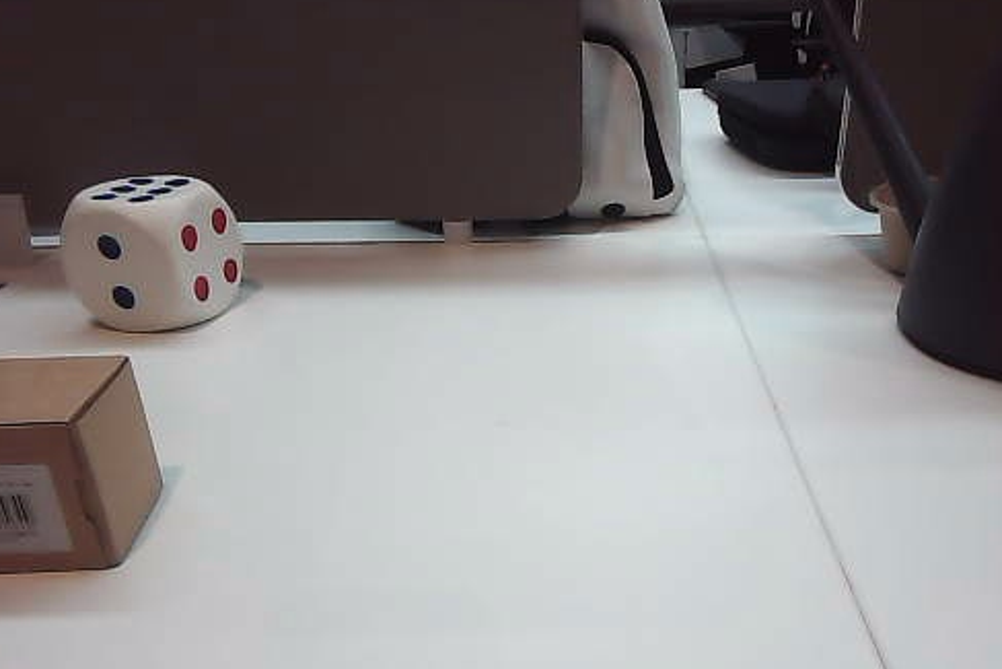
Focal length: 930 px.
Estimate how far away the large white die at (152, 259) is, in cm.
61.2
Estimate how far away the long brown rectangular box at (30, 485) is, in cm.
39.4
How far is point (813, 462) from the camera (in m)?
0.450
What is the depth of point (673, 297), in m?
0.646
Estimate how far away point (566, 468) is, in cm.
44.7
